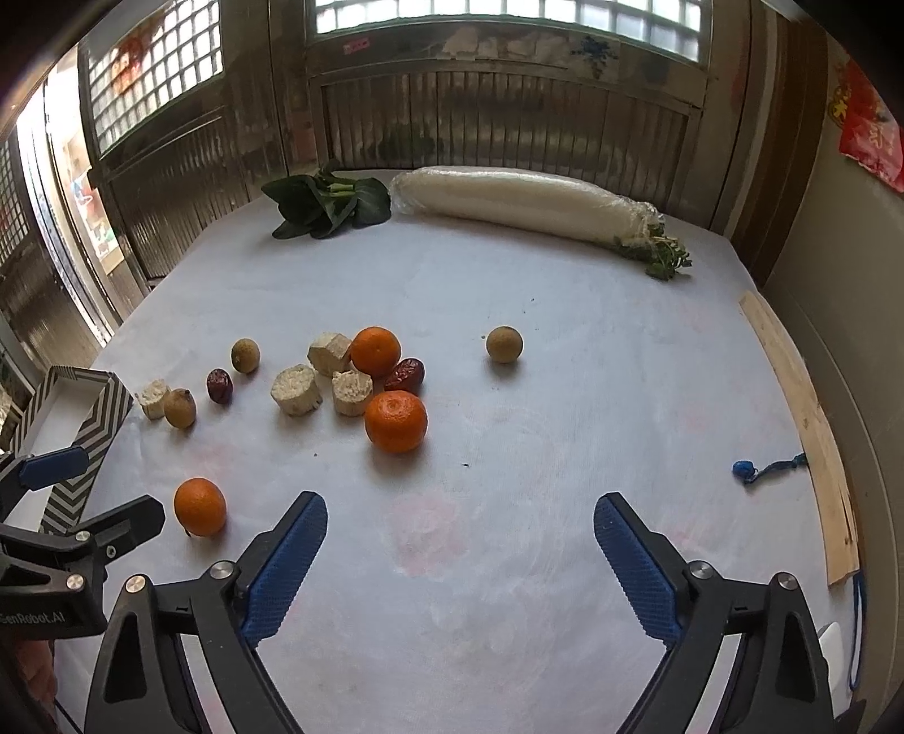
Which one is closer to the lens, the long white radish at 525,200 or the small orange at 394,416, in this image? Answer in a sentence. The small orange is the nearer one.
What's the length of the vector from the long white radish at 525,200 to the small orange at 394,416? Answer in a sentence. The distance is about 28.1 cm.
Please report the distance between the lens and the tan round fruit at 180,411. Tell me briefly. Roughly 18.4 cm.
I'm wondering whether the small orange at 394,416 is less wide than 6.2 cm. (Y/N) Y
